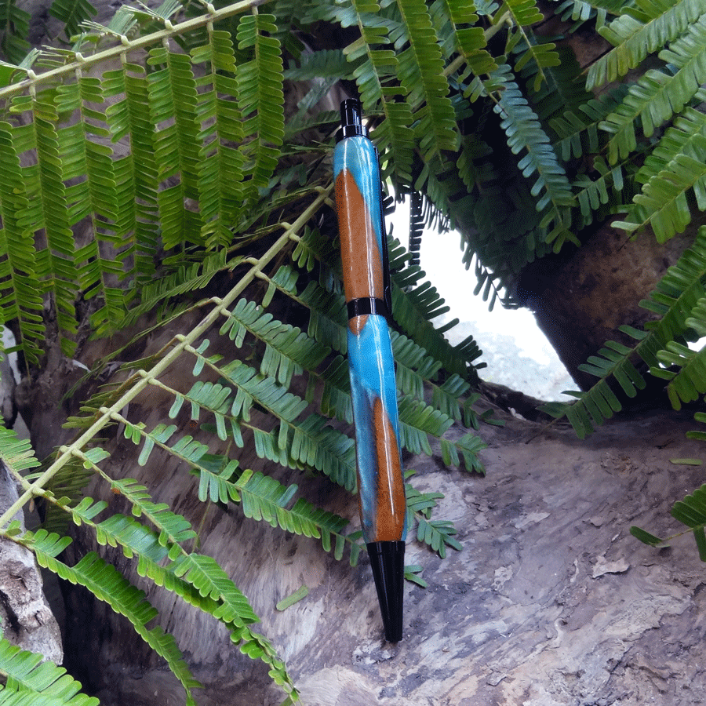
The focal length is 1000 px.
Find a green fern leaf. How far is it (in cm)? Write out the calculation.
Pixel: (218, 140)
Opposite edges: (216, 30), (221, 245)
Size in the image = sqrt((221 - 216)^2 + (245 - 30)^2) = 215 px
True size ≈ 5.6 cm
Distance from the camera = focal length * true size / size in the image = 1000 * 5.6 / 215 = 26.0 cm
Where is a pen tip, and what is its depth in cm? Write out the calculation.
Pixel: (389, 584)
Opposite edges: (385, 541), (394, 642)
Size in the image = sqrt((394 - 385)^2 + (642 - 541)^2) = 101 px
True size ≈ 2.4 cm
Distance from the camera = focal length * true size / size in the image = 1000 * 2.4 / 101 = 23.8 cm
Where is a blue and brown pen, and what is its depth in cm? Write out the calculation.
Pixel: (373, 362)
Opposite edges: (349, 103), (392, 641)
Size in the image = sqrt((392 - 349)^2 + (641 - 103)^2) = 540 px
True size ≈ 13.5 cm
Distance from the camera = focal length * true size / size in the image = 1000 * 13.5 / 540 = 25.0 cm
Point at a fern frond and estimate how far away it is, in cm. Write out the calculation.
Pixel: (93, 198)
Opposite edges: (79, 78), (107, 330)
Size in the image = sqrt((107 - 79)^2 + (330 - 78)^2) = 254 px
True size ≈ 6.5 cm
Distance from the camera = focal length * true size / size in the image = 1000 * 6.5 / 254 = 25.6 cm
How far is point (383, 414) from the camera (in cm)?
24.7
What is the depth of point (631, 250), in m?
0.29
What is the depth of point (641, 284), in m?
0.29
